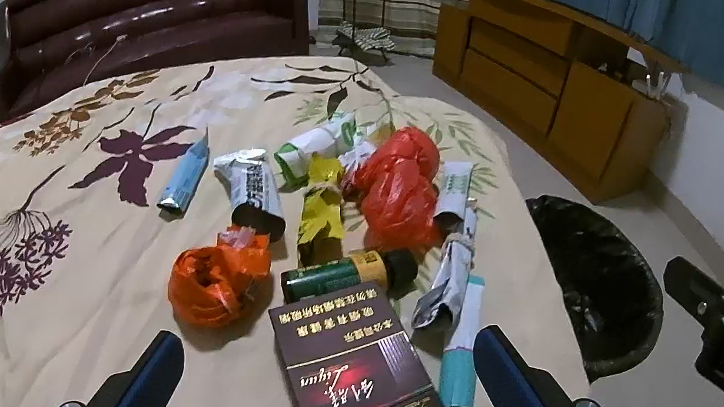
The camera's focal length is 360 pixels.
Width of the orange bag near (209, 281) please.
Approximately 37 mm.
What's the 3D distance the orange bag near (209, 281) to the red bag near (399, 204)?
Approximately 108 mm.
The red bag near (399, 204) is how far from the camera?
Approximately 195 mm.
